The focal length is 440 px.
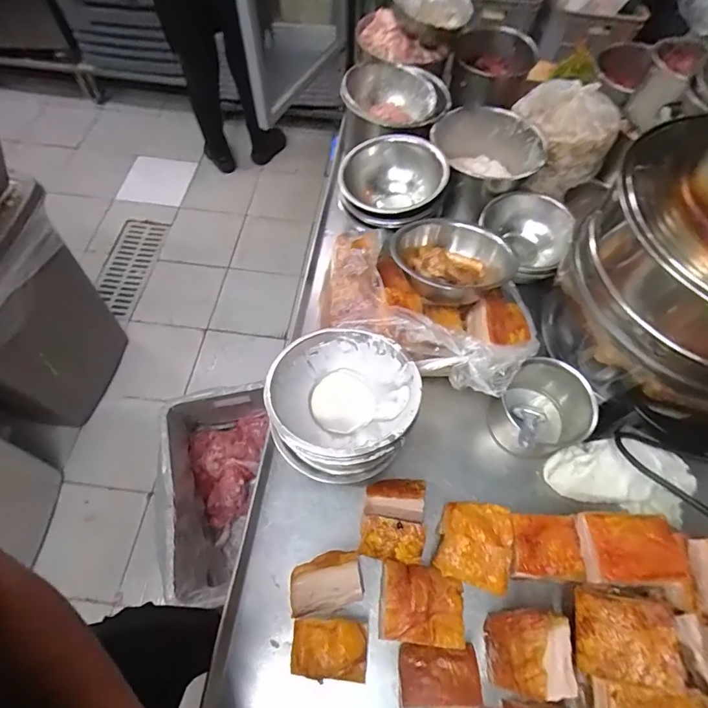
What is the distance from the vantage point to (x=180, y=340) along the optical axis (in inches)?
64.84

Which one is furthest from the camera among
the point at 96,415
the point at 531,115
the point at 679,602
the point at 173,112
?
the point at 173,112

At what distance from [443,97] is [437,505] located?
689mm

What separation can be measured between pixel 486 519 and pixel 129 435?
129.5 cm

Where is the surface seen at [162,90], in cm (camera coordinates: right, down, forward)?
(-101.3, -139.2, 233.2)

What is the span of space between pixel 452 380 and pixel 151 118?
227.1 centimetres

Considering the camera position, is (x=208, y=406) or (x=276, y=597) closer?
(x=276, y=597)

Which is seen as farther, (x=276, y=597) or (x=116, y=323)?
(x=116, y=323)

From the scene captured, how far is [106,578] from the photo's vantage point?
1.277 metres

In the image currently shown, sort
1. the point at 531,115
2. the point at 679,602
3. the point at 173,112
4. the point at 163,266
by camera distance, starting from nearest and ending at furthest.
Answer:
1. the point at 679,602
2. the point at 531,115
3. the point at 163,266
4. the point at 173,112

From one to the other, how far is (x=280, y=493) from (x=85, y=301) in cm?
125.0

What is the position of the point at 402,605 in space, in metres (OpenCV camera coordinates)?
(0.053, 0.270, 0.475)

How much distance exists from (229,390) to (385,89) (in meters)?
0.829

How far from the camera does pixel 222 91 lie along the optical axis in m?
2.123

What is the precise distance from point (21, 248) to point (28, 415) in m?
0.575

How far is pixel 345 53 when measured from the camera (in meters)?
1.987

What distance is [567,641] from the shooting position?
0.448 meters

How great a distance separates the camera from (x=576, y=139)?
0.763m

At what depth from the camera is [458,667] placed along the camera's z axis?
46.0 centimetres

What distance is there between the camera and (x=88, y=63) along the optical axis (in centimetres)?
218.5

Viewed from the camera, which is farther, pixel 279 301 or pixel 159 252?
pixel 159 252

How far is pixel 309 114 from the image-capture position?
7.157 ft

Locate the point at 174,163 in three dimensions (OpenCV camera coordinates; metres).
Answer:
(-0.898, -0.953, 2.210)
